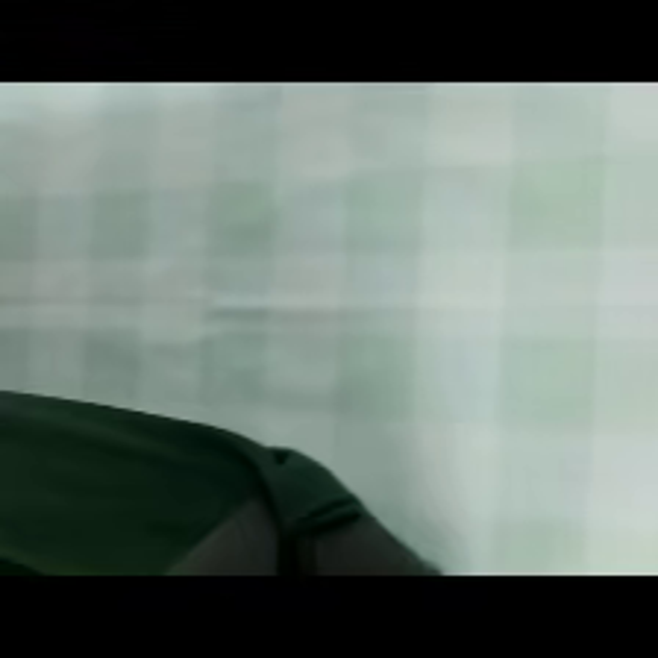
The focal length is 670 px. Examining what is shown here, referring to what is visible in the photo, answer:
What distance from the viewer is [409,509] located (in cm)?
33.1

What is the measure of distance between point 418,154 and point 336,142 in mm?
45

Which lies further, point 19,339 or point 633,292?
point 19,339

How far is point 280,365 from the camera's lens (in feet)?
1.19

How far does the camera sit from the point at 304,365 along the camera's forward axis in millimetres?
359

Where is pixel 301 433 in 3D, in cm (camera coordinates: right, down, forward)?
(0.8, 3.6, 35.7)

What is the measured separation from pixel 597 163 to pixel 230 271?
0.19 metres

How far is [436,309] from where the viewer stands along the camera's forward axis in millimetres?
332

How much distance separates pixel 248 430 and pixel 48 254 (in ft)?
0.59

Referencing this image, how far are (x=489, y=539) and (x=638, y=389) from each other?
0.09 metres

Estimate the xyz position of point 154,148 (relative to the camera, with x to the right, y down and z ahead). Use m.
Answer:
(-0.078, -0.129, 0.400)

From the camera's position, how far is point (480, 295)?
32.4cm

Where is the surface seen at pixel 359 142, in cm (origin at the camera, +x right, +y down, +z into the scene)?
(3.9, -11.7, 35.1)

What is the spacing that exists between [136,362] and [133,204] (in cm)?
9.5

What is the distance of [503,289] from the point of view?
1.049 feet

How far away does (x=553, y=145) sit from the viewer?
0.32m

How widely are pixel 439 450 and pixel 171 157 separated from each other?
0.744 ft

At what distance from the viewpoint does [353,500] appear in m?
0.34

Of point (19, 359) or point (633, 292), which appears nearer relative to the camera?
point (633, 292)

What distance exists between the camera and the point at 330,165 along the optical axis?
0.36 metres
